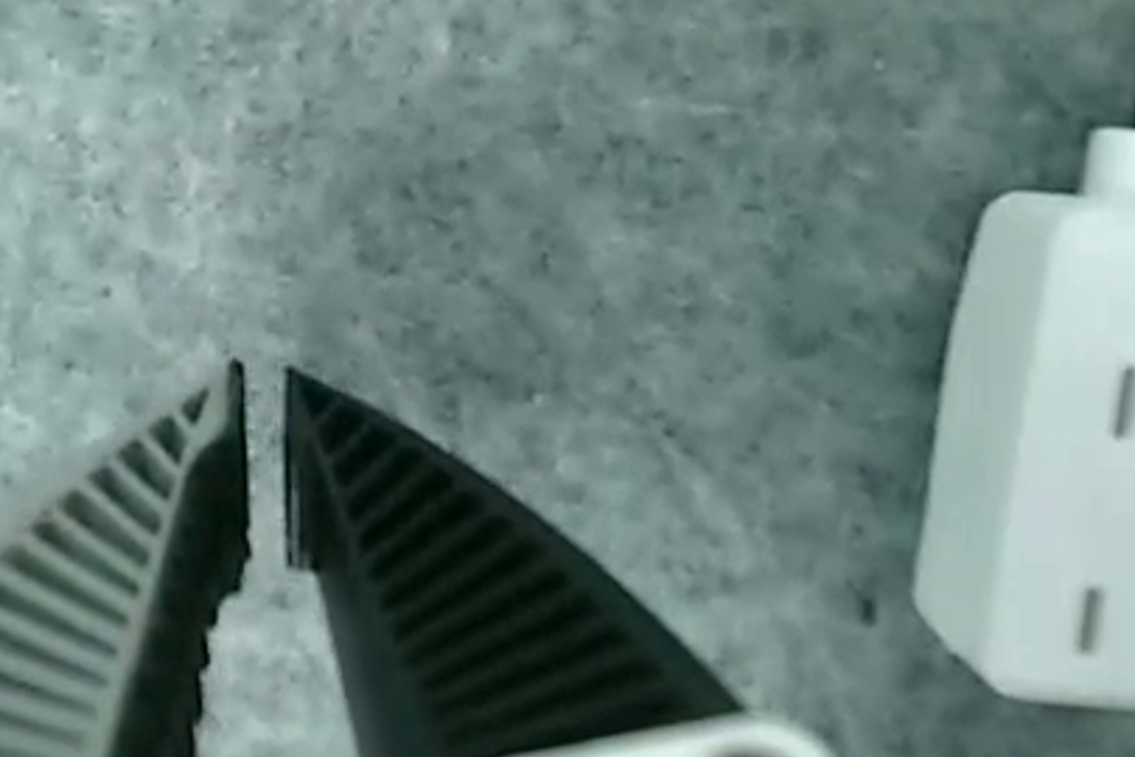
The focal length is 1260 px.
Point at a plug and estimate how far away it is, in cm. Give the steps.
Pixel: (1102, 542)
Edges: (1099, 130), (1099, 705)
Apparent size = 705 − 130 = 575 px
Actual size ≈ 5.6 cm
Distance from the camera = focal length × actual size / apparent size = 1260 × 5.6 / 575 = 12.3 cm
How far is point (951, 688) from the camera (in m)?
0.14
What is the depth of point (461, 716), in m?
0.08
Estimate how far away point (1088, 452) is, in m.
0.12
